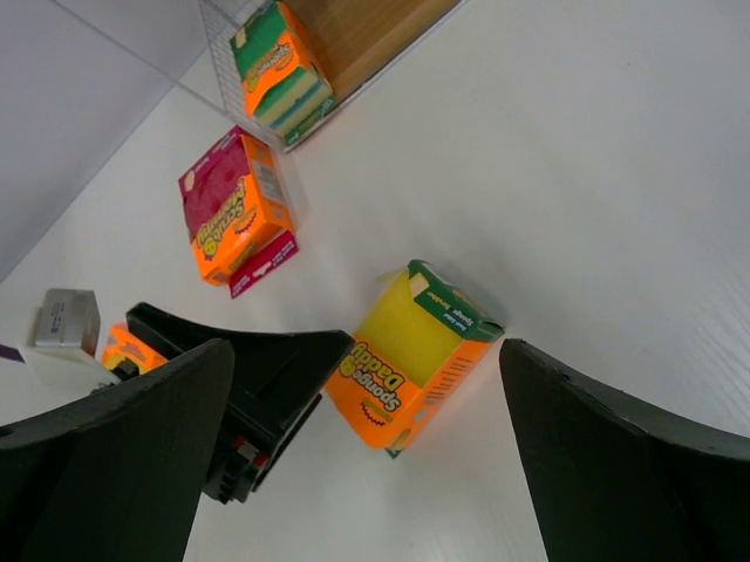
Query: The length of the orange-sleeved yellow sponge pack at pixel column 425, row 334 is what?
(1) 8.0 centimetres (2) 11.9 centimetres
Result: 2
Query: Jaw opening for the orange-sleeved yellow sponge pack at pixel column 425, row 334?
(1) 16.8 centimetres (2) 7.9 centimetres
Result: 2
Query: From this vantage point, how far off is the orange-sleeved yellow sponge pack at pixel column 425, row 334?
(1) 30.6 centimetres (2) 55.5 centimetres (3) 16.9 centimetres
Result: 1
